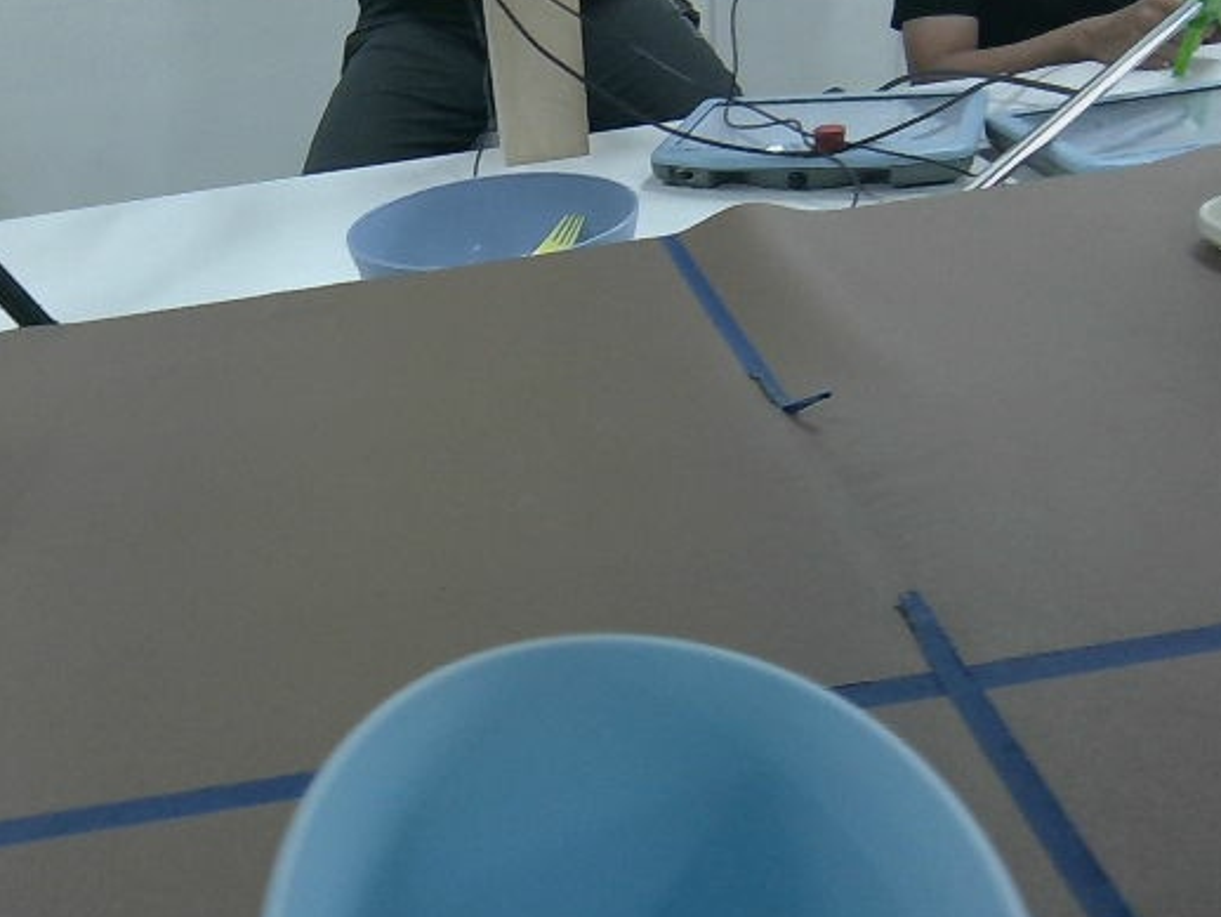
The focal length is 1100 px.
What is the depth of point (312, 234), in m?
1.062
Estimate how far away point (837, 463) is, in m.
0.414
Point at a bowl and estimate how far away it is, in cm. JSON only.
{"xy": [482, 218], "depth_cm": 80.3}
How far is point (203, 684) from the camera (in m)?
0.348
